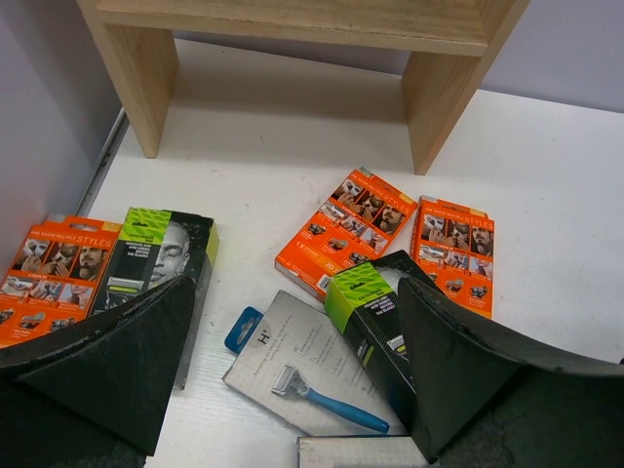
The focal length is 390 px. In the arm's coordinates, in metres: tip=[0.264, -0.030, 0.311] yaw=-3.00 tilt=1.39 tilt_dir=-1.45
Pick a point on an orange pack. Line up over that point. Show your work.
Orange pack: pixel (352, 229)
Where the gripper would land: (279, 382)
Error right in the picture ≈ 0.082 m
Error up in the picture ≈ 0.184 m
Picture right, in the arm's axes = (cos(yaw), sin(yaw)) = (cos(-3.00), sin(-3.00)) = (-0.990, -0.141)
Picture up, in the arm's axes = (-sin(yaw), cos(yaw)) = (0.141, -0.990)
Move = error right × picture right + error up × picture up = 0.082 × (-0.990, -0.141) + 0.184 × (0.141, -0.990) = (-0.055, -0.194) m
New position = tip + move = (0.264, -0.030) + (-0.055, -0.194) = (0.209, -0.224) m
Length of the move = √((-0.055)² + (-0.194)²) = 0.202 m
Lined up before the move (within 0.02 m)? 0.202 ≥ 0.02, so no
